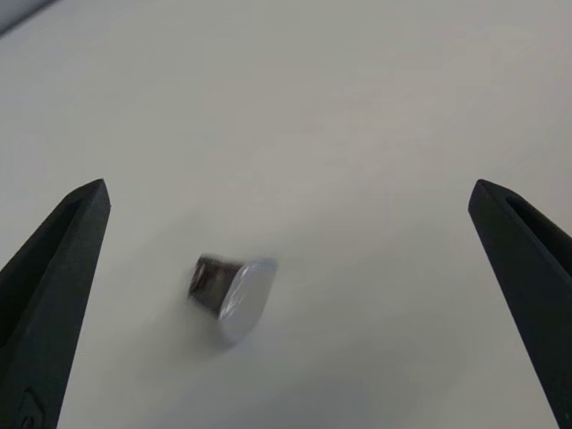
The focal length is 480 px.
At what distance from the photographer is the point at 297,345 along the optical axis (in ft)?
0.68

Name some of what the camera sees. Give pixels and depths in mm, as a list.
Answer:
- capsule (231, 295): 180 mm

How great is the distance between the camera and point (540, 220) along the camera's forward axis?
0.10m

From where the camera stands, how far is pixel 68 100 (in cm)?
21.7

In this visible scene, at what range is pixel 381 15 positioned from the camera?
0.745 ft

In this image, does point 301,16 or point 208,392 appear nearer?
point 208,392

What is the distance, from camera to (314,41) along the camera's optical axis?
22.5cm

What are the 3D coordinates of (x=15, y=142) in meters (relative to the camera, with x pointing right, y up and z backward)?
(-0.125, 0.033, -0.214)

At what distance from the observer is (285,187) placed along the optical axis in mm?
215

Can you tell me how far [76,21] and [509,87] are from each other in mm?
204

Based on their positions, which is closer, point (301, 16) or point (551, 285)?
point (551, 285)

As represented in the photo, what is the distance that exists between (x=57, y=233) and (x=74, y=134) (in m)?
0.14

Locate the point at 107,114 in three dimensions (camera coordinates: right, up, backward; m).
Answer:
(-0.083, 0.046, -0.217)

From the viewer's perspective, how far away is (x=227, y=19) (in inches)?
8.85

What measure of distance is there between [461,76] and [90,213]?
183 millimetres

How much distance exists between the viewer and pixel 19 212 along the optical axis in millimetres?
211

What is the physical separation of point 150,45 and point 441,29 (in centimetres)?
13.6

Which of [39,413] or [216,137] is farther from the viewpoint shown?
[216,137]
